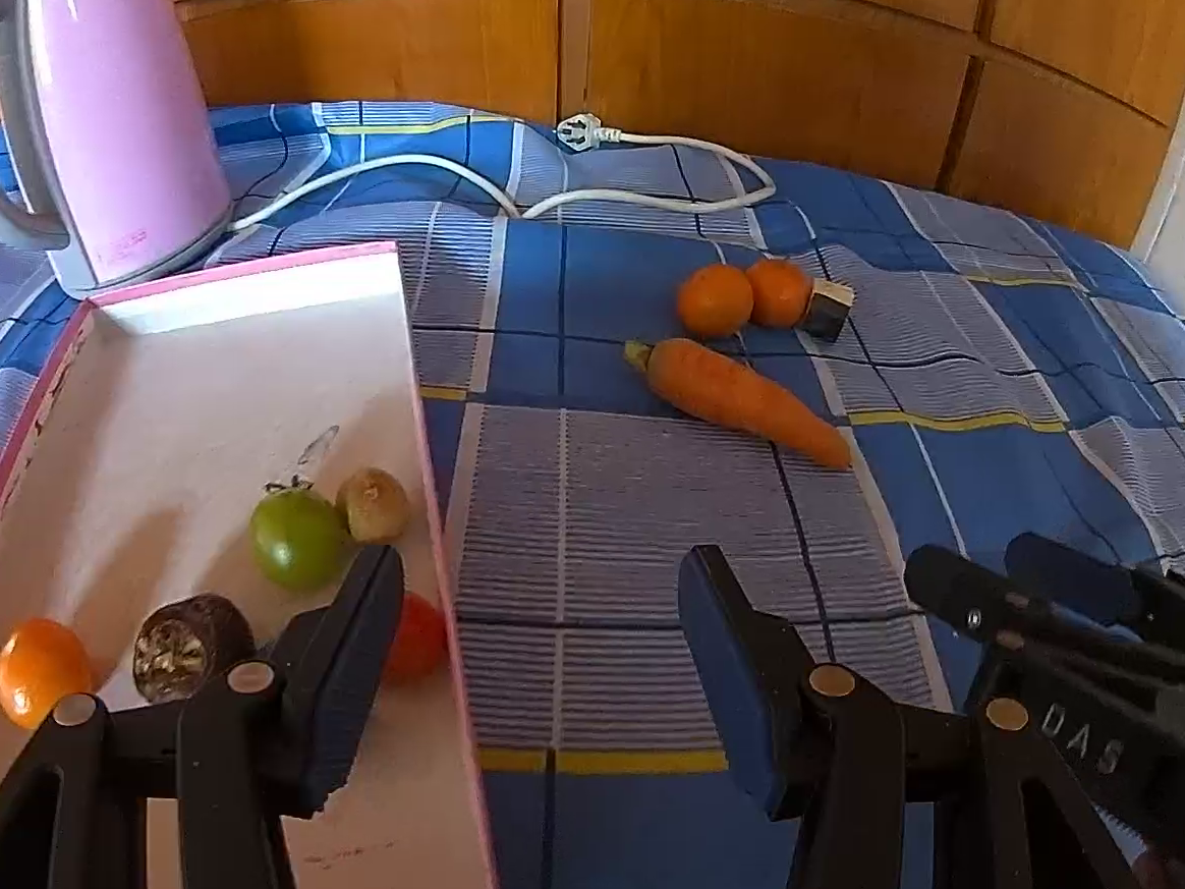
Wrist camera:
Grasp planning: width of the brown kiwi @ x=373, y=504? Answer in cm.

About 2.2cm.

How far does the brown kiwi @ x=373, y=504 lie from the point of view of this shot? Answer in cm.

About 19.4cm.

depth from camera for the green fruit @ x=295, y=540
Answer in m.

About 0.177m.

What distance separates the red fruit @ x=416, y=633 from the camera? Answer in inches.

About 6.4in.

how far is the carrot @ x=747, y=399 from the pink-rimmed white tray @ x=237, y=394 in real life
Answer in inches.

About 8.8in.

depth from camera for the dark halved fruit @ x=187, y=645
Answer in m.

About 0.151m.

